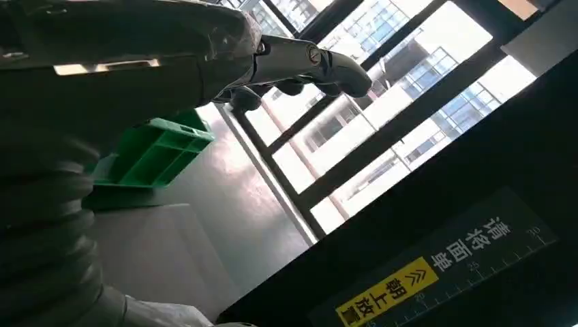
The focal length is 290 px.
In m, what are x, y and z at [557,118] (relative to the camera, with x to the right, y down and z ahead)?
(0.200, -0.035, 0.219)

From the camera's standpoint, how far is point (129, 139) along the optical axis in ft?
1.049

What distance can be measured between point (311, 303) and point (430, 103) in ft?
6.761

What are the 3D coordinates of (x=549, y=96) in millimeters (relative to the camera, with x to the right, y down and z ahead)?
(199, -53, 224)

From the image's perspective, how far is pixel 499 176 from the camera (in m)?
0.230

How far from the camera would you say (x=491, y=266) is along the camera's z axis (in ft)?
0.728

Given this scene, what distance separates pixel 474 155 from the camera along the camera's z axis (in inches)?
9.49

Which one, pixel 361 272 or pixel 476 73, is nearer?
pixel 361 272

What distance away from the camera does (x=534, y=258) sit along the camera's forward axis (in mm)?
211

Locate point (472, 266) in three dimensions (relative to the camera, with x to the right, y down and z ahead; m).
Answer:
(0.141, 0.080, 0.228)

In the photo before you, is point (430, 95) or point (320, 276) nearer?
point (320, 276)

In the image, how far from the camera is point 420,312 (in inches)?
9.44

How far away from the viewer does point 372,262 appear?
0.867ft

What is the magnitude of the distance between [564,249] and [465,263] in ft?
0.208

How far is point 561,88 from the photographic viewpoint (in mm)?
222

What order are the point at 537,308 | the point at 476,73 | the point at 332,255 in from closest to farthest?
the point at 537,308, the point at 332,255, the point at 476,73

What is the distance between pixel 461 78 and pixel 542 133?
2118 millimetres

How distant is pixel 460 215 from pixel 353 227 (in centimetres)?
9.1

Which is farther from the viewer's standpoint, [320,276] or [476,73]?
[476,73]

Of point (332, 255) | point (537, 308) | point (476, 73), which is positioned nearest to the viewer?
point (537, 308)

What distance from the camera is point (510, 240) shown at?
0.718ft

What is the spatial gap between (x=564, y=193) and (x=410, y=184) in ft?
0.346
